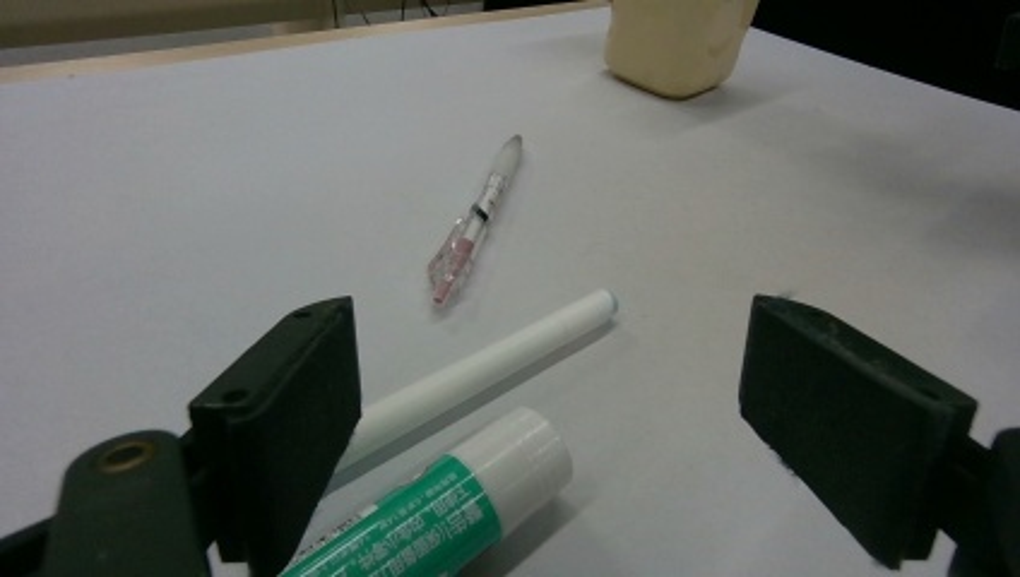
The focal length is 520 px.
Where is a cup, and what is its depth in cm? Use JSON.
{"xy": [674, 42], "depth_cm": 36.1}
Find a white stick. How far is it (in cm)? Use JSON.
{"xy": [390, 417], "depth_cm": 15.6}
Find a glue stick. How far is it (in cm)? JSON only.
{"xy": [441, 520], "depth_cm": 11.8}
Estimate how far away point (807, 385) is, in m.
0.081
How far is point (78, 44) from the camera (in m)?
1.420
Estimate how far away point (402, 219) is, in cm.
24.5
